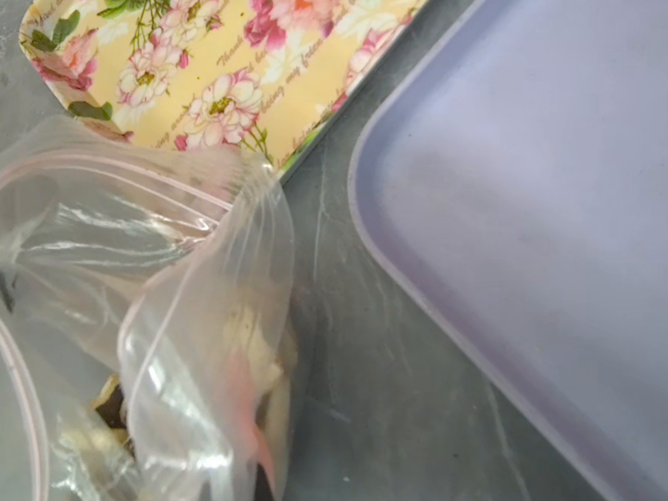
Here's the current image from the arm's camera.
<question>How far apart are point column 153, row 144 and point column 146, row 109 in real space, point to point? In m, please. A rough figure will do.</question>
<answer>The distance is about 0.02 metres.</answer>
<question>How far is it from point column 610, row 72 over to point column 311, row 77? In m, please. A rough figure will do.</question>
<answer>Looks like 0.10 metres.</answer>
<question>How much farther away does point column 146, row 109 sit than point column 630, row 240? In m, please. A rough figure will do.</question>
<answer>The gap is 0.07 metres.</answer>
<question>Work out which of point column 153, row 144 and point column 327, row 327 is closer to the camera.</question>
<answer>It looks like point column 327, row 327 is nearer.</answer>
